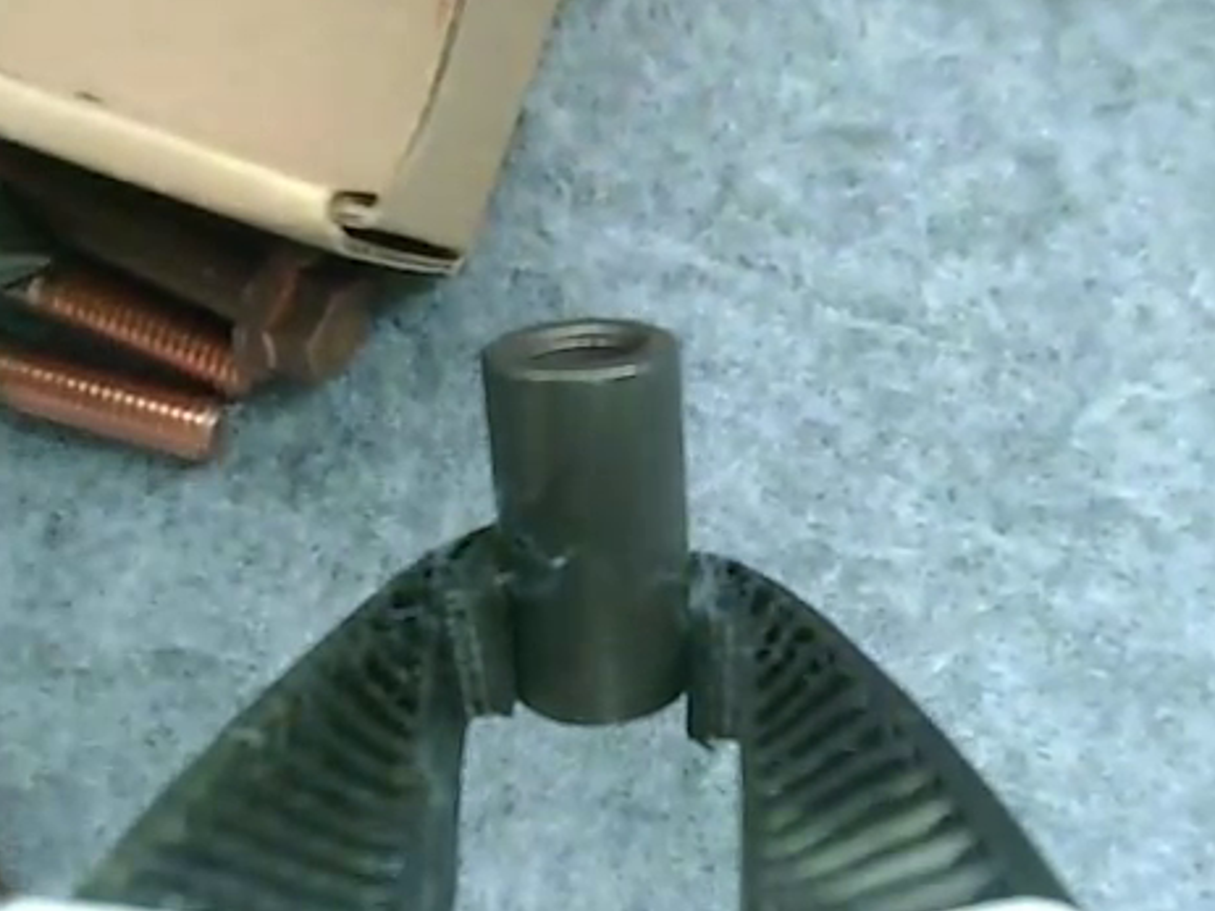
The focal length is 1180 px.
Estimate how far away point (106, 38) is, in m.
0.16
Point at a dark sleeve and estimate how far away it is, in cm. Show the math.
Position in the image: (581, 468)
Edges: (580, 321), (597, 723)
Size in pixels = sqrt((597 - 580)^2 + (723 - 321)^2) = 402 px
True size ≈ 3.6 cm
Distance from the camera = focal length * true size / size in pixels = 1180 * 3.6 / 402 = 10.6 cm
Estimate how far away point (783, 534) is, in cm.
15.4
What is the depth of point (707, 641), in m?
0.11
